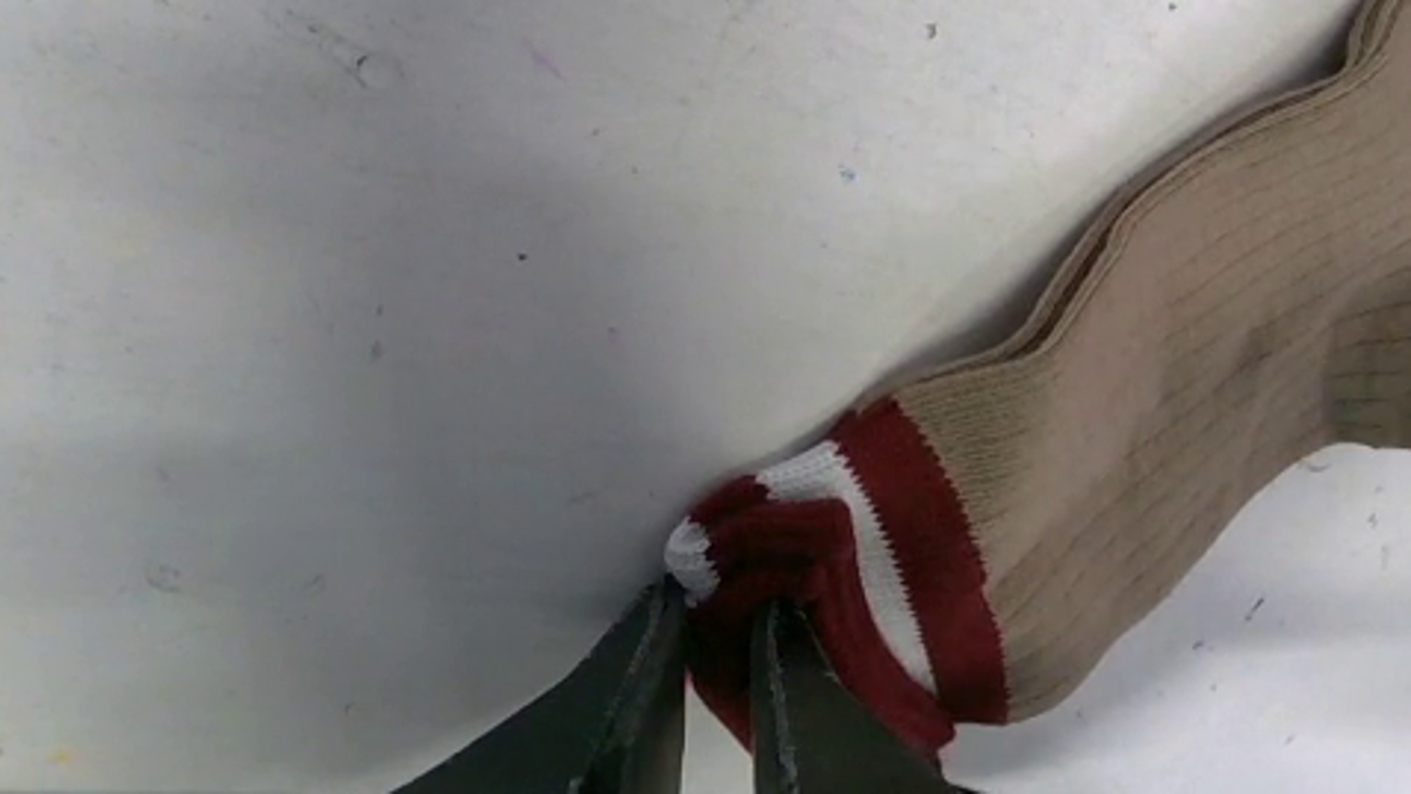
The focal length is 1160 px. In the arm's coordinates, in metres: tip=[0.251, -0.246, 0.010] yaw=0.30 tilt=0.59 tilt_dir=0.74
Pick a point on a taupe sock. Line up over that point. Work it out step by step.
Taupe sock: at (1282, 299)
Where the gripper would land: (717, 613)
Gap right in the picture: about 0.093 m
Gap up in the picture: about 0.023 m
Picture right, in the arm's axes = (cos(yaw), sin(yaw)) = (cos(0.30), sin(0.30)) = (0.955, 0.296)
Picture up, in the arm's axes = (-sin(yaw), cos(yaw)) = (-0.296, 0.955)
Move = gap right * picture right + gap up * picture up = 0.093 * (0.955, 0.296) + 0.023 * (-0.296, 0.955) = (0.082, 0.049) m
Target = tip + move = (0.251, -0.246) + (0.082, 0.049) = (0.333, -0.197) m
Distance to move = sqrt(0.082^2 + 0.049^2) = 0.096 m
Already lined up (within 0.02 m)? 0.096 >= 0.02, so no
